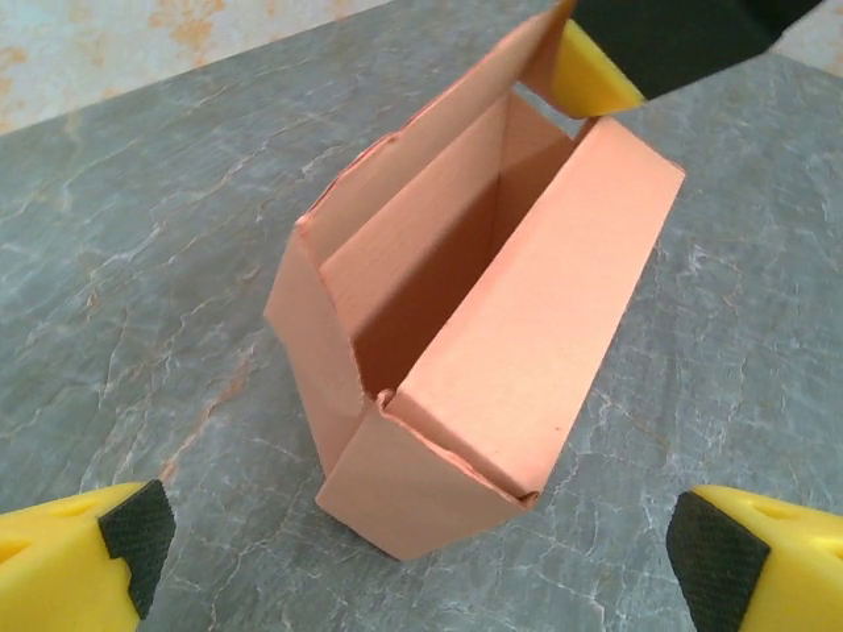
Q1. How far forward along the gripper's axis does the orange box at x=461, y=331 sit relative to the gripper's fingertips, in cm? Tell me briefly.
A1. Approx. 4.3 centimetres.

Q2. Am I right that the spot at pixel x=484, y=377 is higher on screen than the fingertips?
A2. Yes.

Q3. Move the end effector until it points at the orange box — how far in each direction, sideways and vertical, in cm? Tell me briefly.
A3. The offset is 0.9 centimetres right and 1.4 centimetres up.

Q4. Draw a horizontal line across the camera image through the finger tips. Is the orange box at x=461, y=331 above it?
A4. Yes.

